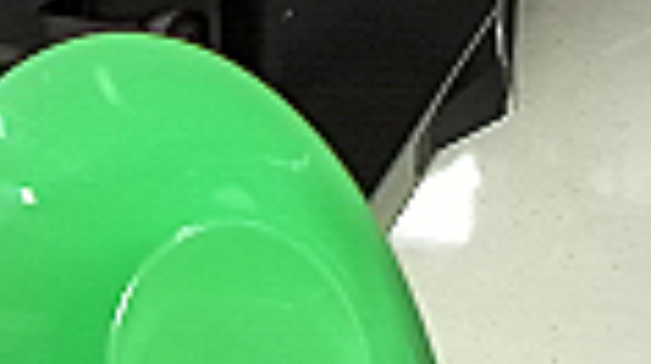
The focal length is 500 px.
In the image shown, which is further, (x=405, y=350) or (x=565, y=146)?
(x=565, y=146)

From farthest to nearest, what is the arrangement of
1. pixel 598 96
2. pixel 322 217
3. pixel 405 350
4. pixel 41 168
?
pixel 598 96
pixel 41 168
pixel 322 217
pixel 405 350

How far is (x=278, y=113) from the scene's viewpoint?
13.4cm

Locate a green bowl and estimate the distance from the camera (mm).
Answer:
(135, 267), 189 mm

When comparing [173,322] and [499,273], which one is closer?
[173,322]

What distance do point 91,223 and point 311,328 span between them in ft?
0.292

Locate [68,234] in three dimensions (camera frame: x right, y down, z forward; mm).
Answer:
(-93, 19, 180)

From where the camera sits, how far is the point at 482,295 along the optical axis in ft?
2.355

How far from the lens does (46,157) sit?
171 millimetres

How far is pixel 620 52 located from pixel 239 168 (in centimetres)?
63.3

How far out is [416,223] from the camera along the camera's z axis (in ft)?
2.418

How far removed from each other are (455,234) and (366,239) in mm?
627

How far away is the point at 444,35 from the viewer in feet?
1.283

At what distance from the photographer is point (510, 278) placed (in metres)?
0.704

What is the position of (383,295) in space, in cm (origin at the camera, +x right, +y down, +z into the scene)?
(1.4, 2.8, 12.2)

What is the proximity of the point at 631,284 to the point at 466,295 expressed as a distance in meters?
0.211

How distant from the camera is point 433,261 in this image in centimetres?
73.4

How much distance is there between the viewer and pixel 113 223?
0.182m
